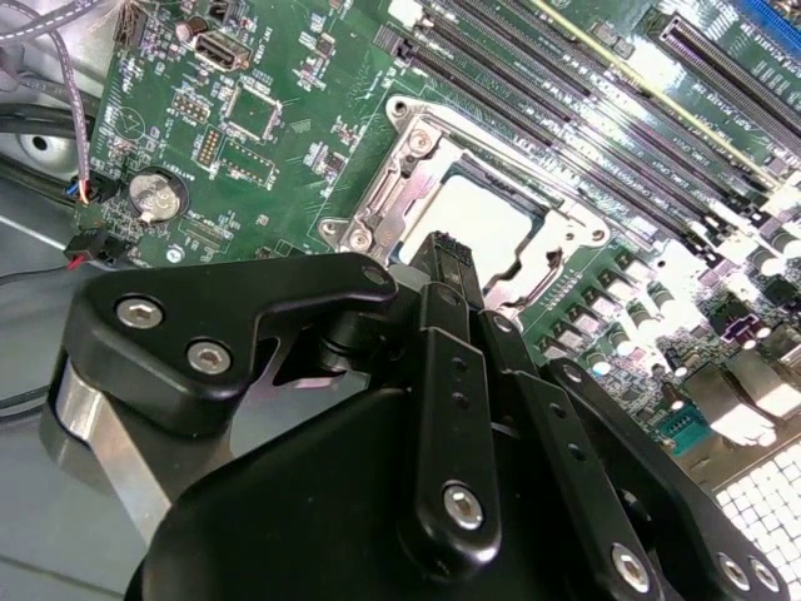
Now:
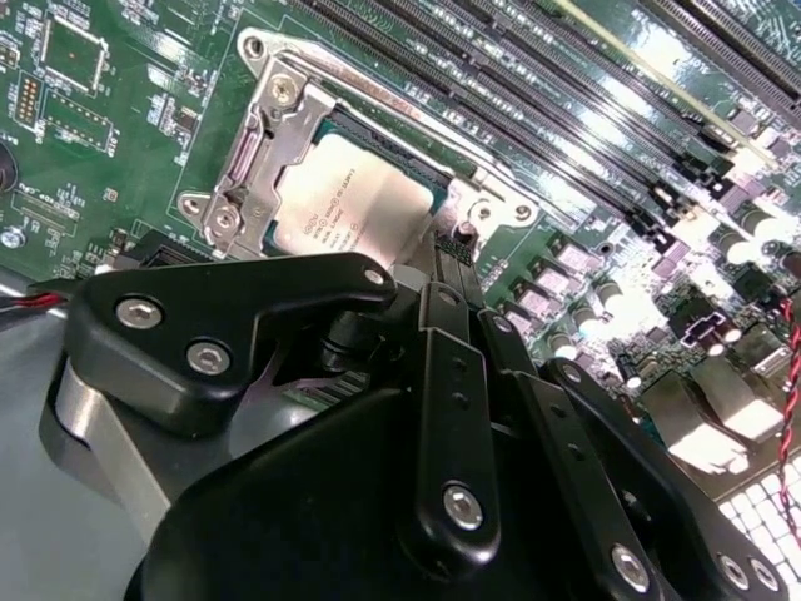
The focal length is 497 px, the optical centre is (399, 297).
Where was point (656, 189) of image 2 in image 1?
[706, 217]
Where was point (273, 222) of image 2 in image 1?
[400, 243]
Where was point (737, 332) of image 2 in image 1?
[767, 330]
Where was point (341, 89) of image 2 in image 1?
[465, 140]
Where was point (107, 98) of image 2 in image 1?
[273, 145]
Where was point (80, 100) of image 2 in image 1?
[251, 147]
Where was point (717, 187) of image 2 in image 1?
[756, 217]
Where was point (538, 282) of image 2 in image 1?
[607, 290]
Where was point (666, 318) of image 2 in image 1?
[707, 319]
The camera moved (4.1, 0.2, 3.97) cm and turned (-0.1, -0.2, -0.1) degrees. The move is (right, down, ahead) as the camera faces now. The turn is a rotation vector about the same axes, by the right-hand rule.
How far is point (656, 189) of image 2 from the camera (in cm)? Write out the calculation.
Match in image 1: (706, 217)
Lens distortion: small
With the camera's turn undone = (706, 217) rotated by (0.1, 0.2, 0.1) degrees = (709, 216)
Parallax in x = 709 - 656 = 53 px
Pixels from centre = 709 - 399 = 310 px
Depth = (focal length * move right - pixels from centre * move ahead) / parallax = (497 * 4.1 - 310 * 3.97) / 53 = (2037.7 - 1230.7) / 53 = 807 / 53 = 15.2 cm
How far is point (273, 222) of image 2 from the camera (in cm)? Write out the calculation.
Match in image 1: (400, 243)
Lens distortion: small
With the camera's turn undone = (400, 243) rotated by (0.1, 0.2, 0.1) degrees = (402, 242)
Parallax in x = 402 - 273 = 129 px
Pixels from centre = 402 - 399 = 3 px
Depth = (focal length * move right - pixels from centre * move ahead) / parallax = (497 * 4.1 - 3 * 3.97) / 129 = (2037.7 - 11.91) / 129 = 2025.79 / 129 = 15.7 cm
